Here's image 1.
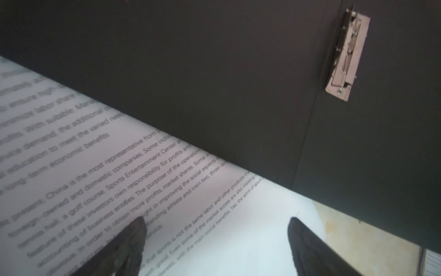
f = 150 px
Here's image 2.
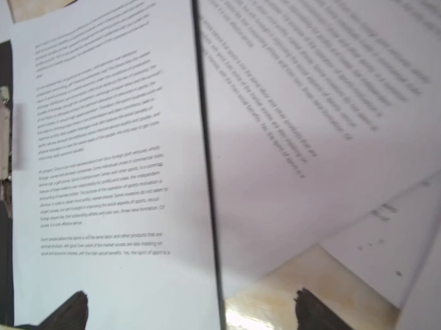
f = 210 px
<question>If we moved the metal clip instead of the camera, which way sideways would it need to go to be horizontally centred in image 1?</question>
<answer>Left.</answer>
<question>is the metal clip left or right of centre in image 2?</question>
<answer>Left.</answer>
